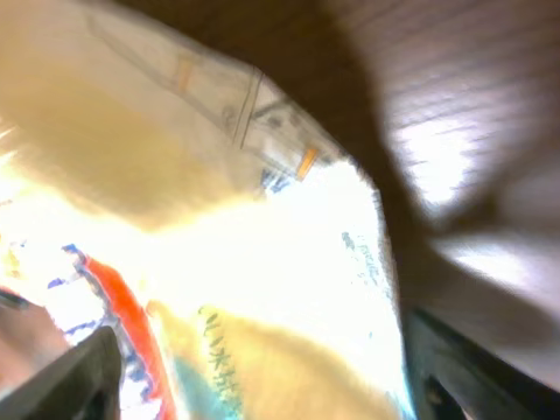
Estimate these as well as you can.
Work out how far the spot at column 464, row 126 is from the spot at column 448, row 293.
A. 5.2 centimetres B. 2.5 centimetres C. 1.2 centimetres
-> A.
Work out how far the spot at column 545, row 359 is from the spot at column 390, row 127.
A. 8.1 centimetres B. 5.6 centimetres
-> A.
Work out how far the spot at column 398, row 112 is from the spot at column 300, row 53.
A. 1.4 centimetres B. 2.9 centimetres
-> B.
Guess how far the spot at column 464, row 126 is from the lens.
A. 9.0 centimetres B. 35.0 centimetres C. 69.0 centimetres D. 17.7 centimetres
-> A.
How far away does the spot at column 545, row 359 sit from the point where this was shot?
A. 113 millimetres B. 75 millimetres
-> A.
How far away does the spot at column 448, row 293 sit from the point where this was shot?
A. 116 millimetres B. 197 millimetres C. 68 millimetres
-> A.
